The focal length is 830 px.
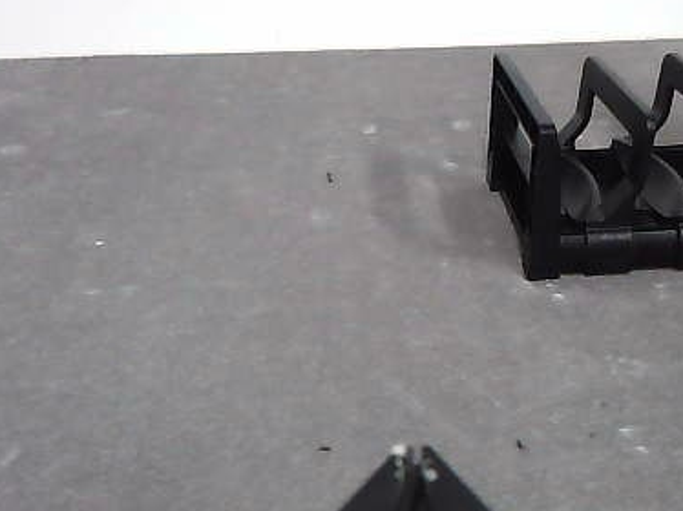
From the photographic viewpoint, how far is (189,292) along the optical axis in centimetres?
40.8

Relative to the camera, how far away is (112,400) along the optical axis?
0.34 m

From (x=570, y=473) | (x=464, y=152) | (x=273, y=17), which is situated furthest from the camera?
(x=273, y=17)

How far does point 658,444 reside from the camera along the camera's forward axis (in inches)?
11.64

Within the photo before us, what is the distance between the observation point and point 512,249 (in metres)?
0.43

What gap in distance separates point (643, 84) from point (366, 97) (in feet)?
0.73

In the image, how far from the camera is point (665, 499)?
0.27 metres

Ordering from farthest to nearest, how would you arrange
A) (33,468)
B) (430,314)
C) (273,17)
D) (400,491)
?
(273,17) > (430,314) > (33,468) > (400,491)

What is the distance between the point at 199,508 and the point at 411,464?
0.588 feet

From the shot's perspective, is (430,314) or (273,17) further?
(273,17)

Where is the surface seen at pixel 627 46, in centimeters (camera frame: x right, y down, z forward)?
(25.7, -18.8, 74.1)

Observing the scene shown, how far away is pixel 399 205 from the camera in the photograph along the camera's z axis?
48.2 centimetres

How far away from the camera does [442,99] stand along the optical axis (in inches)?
25.18

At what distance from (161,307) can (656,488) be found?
234mm

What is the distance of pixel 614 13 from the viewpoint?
75.8 cm

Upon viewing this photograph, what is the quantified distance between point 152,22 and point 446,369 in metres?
0.53

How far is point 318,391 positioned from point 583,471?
4.30 inches

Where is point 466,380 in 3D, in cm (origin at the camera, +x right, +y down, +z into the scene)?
(5.1, 5.1, 33.6)

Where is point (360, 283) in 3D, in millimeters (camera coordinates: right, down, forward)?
(9, 14, 407)

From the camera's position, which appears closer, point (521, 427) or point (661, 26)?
point (521, 427)

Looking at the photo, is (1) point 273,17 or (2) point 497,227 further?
(1) point 273,17

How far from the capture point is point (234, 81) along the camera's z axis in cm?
69.2

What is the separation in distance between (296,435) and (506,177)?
0.749 feet
